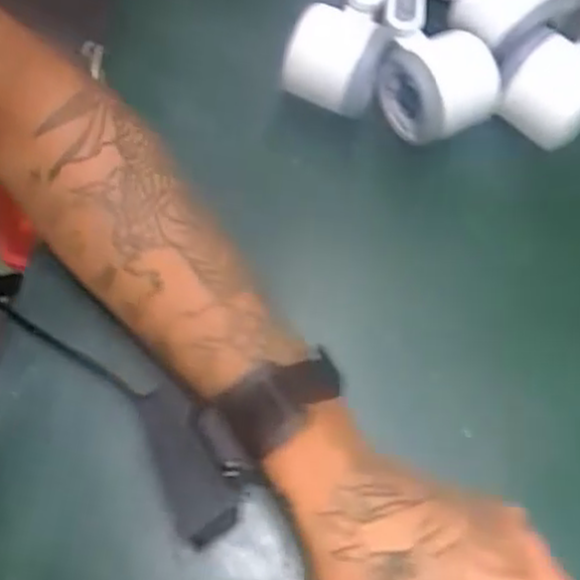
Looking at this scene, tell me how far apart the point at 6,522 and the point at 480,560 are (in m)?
0.225

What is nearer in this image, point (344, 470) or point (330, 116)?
point (344, 470)

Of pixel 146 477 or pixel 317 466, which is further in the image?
pixel 146 477

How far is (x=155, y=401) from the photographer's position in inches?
15.20

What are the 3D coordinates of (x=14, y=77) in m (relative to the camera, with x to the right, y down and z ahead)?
(-0.125, -0.096, 0.333)

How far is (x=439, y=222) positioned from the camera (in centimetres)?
46.3

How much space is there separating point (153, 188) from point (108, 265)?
0.043 meters

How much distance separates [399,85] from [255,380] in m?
0.217

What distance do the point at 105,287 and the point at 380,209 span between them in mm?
182

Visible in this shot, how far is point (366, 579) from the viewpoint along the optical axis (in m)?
0.321

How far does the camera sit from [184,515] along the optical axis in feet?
1.250

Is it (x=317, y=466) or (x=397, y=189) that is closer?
(x=317, y=466)

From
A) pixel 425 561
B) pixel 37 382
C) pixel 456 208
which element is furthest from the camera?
pixel 456 208

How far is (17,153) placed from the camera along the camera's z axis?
1.181 feet

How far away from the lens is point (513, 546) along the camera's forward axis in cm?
32.1

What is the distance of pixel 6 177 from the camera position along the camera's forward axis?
374 millimetres

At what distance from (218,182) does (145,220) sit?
5.07 inches

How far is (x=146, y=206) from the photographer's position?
358 millimetres

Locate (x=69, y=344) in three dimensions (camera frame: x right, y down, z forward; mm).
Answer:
(-119, 29, 405)

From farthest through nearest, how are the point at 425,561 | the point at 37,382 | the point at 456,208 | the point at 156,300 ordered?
the point at 456,208, the point at 37,382, the point at 156,300, the point at 425,561

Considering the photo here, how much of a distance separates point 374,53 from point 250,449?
0.804 feet

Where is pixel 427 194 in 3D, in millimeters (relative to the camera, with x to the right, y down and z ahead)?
(83, -59, 466)

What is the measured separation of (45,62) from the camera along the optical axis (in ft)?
1.130
